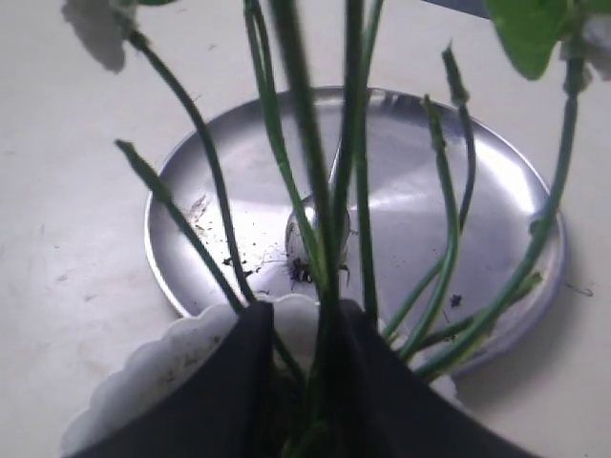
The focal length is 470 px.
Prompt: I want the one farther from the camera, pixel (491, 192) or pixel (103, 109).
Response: Pixel (103, 109)

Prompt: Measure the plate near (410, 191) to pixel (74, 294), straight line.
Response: 218 mm

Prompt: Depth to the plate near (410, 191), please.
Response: 321 mm

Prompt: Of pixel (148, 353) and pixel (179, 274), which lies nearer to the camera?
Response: Pixel (148, 353)

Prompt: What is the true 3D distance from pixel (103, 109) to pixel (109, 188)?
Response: 101 mm

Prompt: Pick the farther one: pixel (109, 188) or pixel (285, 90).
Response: Pixel (285, 90)

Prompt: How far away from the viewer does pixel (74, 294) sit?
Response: 267 mm

